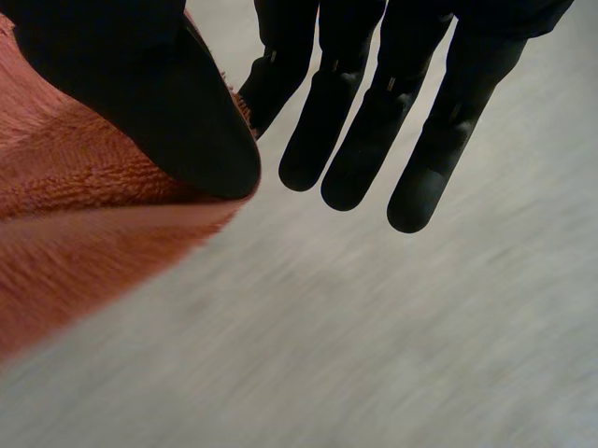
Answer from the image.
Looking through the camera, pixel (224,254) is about 550 millimetres away.
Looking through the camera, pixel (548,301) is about 649 millimetres away.
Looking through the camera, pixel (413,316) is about 588 millimetres away.
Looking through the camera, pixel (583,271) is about 683 millimetres away.
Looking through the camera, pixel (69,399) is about 460 millimetres away.
